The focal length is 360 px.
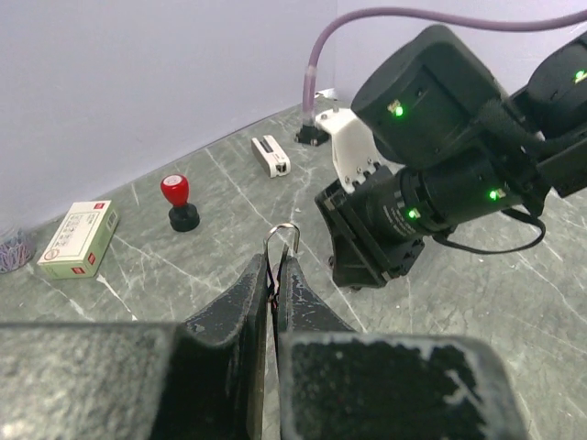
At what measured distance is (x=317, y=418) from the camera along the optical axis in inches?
1.37

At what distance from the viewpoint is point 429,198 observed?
249 mm

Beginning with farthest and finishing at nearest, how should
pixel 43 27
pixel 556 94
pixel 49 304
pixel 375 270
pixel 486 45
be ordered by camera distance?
pixel 486 45 → pixel 43 27 → pixel 49 304 → pixel 375 270 → pixel 556 94

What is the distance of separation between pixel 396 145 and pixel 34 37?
478mm

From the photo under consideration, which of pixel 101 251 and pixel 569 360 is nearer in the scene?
pixel 569 360

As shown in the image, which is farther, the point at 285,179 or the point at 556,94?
the point at 285,179

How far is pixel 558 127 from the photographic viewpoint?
7.84 inches

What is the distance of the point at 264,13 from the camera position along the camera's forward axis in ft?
2.16

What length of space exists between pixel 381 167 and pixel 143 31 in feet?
1.42

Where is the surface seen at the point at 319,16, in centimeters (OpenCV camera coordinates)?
(5.7, -43.4, 74.8)

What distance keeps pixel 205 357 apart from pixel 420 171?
0.24 m

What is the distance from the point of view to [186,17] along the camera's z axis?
564 mm

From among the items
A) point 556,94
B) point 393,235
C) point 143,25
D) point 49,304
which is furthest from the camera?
point 143,25

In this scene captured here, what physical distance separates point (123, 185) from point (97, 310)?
0.26 m

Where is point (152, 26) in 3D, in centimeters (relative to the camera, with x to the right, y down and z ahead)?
(-21.1, -29.6, 53.5)

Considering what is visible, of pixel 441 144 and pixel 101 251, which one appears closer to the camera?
pixel 441 144

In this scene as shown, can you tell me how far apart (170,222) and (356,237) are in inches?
12.47

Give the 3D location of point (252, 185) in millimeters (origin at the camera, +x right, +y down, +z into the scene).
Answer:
(-64, -60, 580)

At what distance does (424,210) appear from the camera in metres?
0.26

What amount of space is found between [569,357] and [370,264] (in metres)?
0.23

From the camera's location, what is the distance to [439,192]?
0.24m

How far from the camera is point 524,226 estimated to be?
0.49 metres

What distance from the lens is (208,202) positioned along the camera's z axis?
1.814 feet
